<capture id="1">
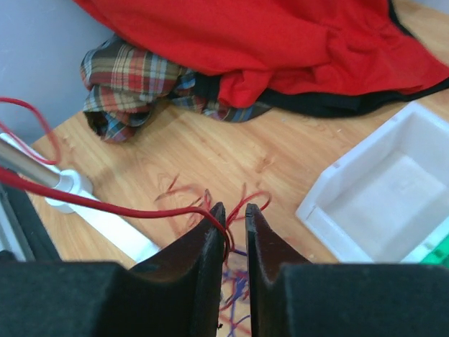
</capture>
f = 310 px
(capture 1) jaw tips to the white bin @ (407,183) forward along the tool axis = 15.5cm
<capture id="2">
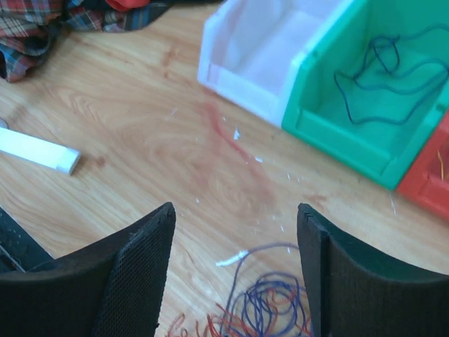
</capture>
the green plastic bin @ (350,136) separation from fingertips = 16.6cm
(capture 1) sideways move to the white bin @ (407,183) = 20.3cm to the right
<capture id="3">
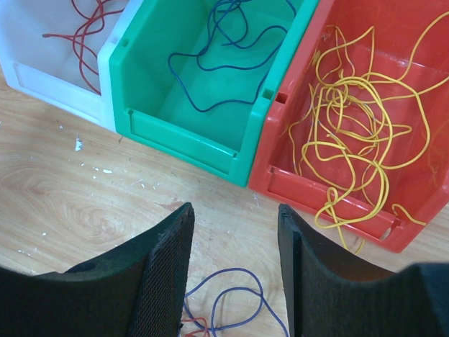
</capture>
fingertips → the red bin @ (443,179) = 12.5cm
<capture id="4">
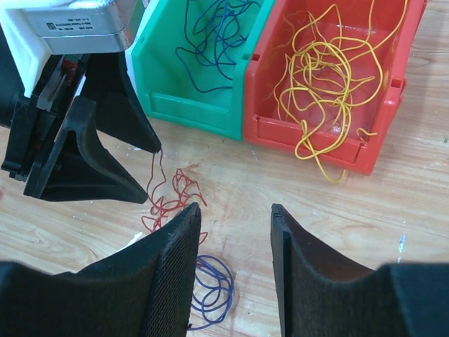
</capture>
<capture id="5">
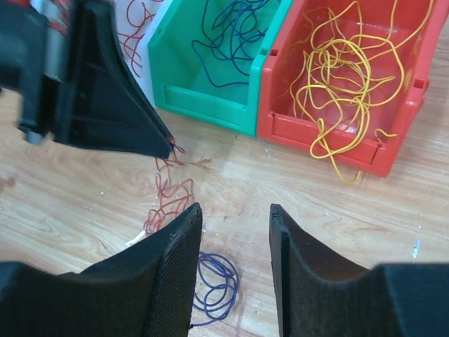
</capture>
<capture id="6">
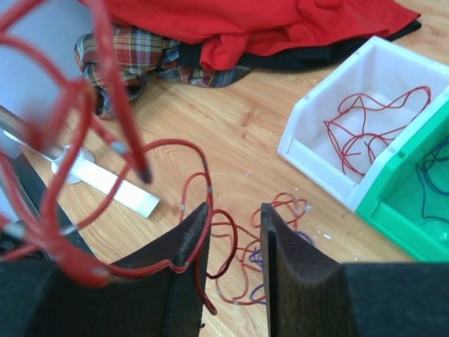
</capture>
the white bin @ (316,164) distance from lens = 35.2cm
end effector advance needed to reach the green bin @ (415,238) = 5.8cm
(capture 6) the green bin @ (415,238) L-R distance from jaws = 16.3cm to the right
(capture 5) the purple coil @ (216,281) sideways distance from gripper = 2.4cm to the left
